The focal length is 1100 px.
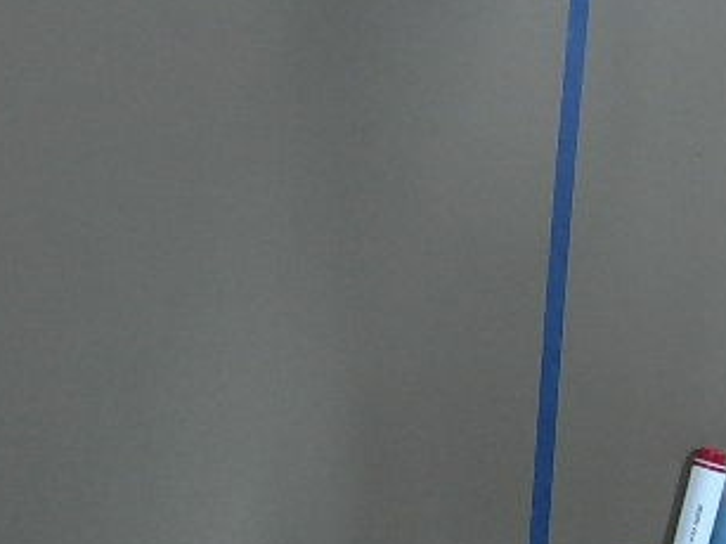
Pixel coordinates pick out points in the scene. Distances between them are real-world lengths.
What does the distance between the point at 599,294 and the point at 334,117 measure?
0.478 ft

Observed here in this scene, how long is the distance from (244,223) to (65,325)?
0.232ft

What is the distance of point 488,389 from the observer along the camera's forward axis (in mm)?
450

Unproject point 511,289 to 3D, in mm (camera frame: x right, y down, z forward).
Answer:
(62, 7, 451)

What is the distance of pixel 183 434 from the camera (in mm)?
394

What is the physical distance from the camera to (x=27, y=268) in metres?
0.365

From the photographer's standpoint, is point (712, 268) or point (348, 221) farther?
point (712, 268)

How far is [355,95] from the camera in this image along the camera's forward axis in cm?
41.1

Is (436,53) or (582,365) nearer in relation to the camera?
(436,53)

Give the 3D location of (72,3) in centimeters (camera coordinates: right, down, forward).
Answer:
(-9.5, -8.8, 36.2)

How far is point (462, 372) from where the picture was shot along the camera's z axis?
0.444 m

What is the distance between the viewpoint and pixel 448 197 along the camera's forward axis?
433 mm

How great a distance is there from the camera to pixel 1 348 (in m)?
0.364

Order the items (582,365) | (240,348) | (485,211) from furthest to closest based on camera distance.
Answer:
1. (582,365)
2. (485,211)
3. (240,348)

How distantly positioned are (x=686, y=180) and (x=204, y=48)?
230mm

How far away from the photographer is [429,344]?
0.435 meters

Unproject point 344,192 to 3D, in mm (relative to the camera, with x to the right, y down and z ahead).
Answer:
(-7, -30, 413)

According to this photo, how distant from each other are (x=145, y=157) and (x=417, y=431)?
15.2 cm

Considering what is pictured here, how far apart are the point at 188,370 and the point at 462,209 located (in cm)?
12.5

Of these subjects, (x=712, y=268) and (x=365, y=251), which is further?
(x=712, y=268)

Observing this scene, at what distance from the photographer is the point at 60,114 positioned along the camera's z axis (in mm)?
364

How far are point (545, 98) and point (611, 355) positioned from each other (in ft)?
0.385

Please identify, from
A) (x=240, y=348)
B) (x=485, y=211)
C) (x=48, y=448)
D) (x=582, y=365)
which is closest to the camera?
(x=48, y=448)
